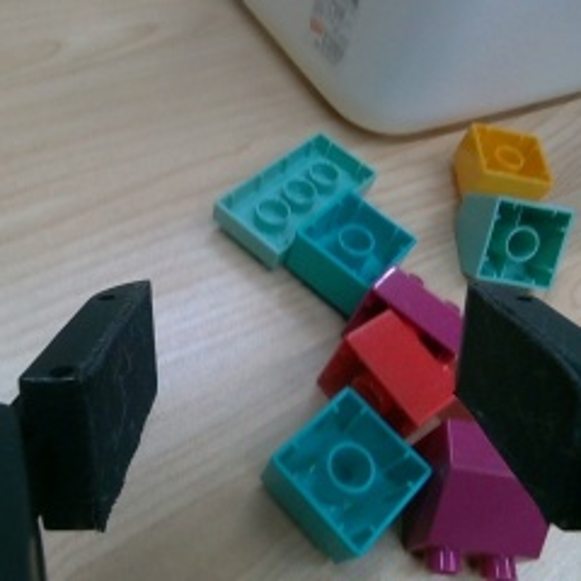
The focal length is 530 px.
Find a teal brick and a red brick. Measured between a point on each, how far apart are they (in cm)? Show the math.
Teal brick: at (347, 470), depth: about 14.5 cm
Red brick: at (390, 364), depth: about 14.8 cm
Gap in the image plane: about 3.2 cm
Depth gap = 14.8 - 14.5 = 0.3 cm
Straight-line distance = sqrt(gap in the image plane^2 + depth gap^2) = sqrt(3.2^2 + 0.3^2) = 3.2 cm
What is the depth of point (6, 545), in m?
0.049
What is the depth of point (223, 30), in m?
0.276
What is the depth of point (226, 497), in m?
0.150
